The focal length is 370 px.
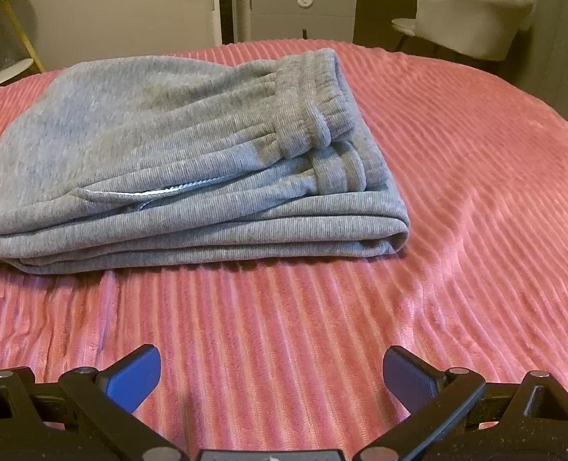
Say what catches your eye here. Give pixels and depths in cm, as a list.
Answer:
- grey cabinet (303, 10): 134.3 cm
- pale upholstered chair (473, 13): 109.3 cm
- folded pants (167, 166): 22.5 cm

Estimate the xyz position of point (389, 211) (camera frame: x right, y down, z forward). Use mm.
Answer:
(71, -14, 244)

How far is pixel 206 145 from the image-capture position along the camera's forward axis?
9.35 inches

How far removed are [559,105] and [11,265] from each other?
168.9 cm

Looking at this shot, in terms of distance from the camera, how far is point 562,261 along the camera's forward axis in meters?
0.260

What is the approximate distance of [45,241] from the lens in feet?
0.687

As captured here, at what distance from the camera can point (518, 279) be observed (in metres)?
0.246

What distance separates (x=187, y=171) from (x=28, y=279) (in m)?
0.160

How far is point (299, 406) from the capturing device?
0.607ft

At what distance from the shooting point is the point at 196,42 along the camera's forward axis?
5.870 ft

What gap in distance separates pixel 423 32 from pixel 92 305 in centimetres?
155.8

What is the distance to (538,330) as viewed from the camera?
0.211 meters

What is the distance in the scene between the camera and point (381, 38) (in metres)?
1.462

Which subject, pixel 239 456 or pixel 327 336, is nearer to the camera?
pixel 239 456

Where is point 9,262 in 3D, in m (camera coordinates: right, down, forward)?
(-0.217, 0.020, 0.233)

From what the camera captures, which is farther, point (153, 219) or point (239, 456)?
point (153, 219)

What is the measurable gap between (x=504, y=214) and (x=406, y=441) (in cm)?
30.7

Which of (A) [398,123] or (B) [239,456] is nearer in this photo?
(B) [239,456]
